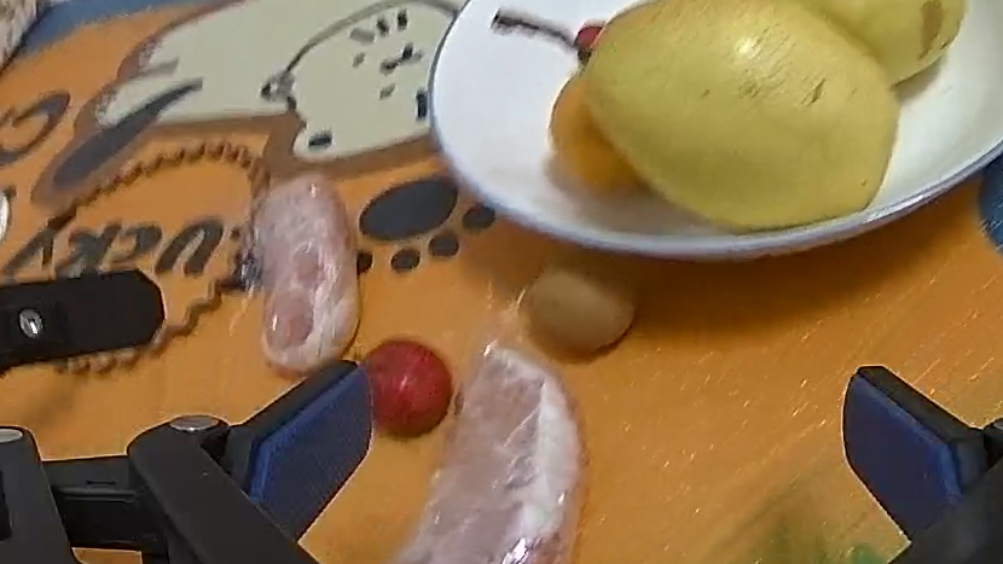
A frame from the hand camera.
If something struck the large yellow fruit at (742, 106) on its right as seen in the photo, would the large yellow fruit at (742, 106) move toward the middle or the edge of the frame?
the middle
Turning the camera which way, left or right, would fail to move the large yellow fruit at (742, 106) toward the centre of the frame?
left
